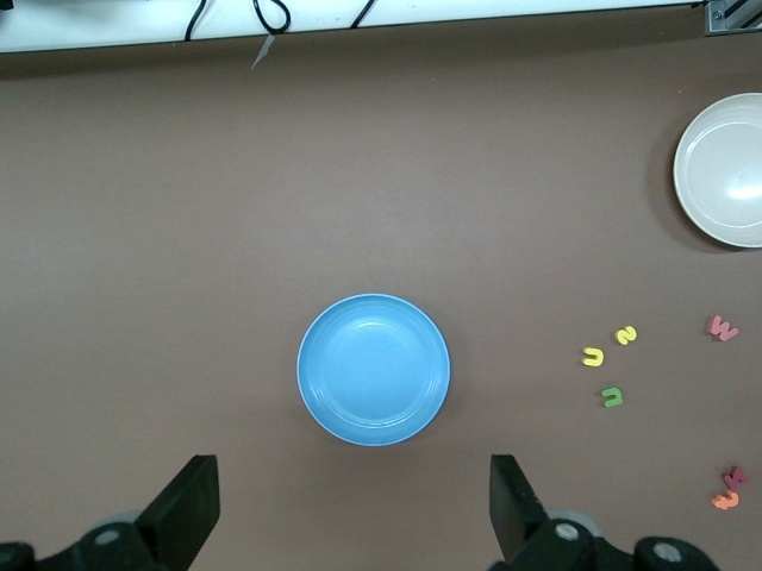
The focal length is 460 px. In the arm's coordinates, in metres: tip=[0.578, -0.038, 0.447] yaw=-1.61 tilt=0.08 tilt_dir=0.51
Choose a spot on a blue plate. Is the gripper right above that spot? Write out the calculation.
Blue plate: at (374, 359)
Where the gripper would land: (392, 330)
Gap right in the image ≈ -0.025 m
Gap up in the image ≈ -0.038 m
Image right, in the arm's axes = (cos(yaw), sin(yaw)) = (cos(-1.61), sin(-1.61)) = (-0.039, -0.999)
Image up, in the arm's axes = (-sin(yaw), cos(yaw)) = (0.999, -0.039)
Move = gap right · image right + gap up · image up = -0.025 · (-0.039, -0.999) + (-0.038) · (0.999, -0.039) = (-0.037, 0.026) m
New position = tip + move = (0.578, -0.038) + (-0.037, 0.026) = (0.541, -0.012) m
Length of the move = √((-0.037)² + 0.026²) = 0.045 m
Lined up (within 0.02 m)? 0.045 ≥ 0.02, so no
